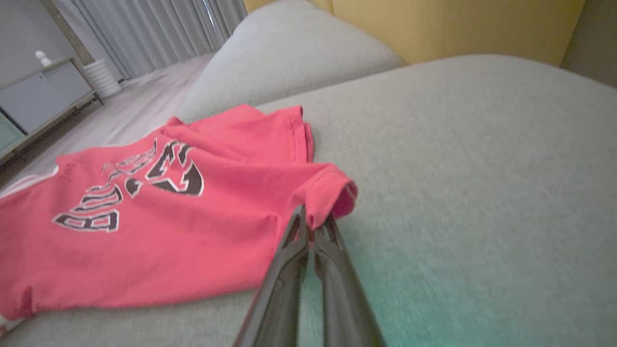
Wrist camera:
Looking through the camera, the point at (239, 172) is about 18 cm away.
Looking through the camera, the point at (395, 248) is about 14 cm away.
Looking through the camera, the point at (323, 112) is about 28 cm away.
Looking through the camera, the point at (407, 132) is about 22 cm away.
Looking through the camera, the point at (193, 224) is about 17 cm away.
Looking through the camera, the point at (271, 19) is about 120 cm away.
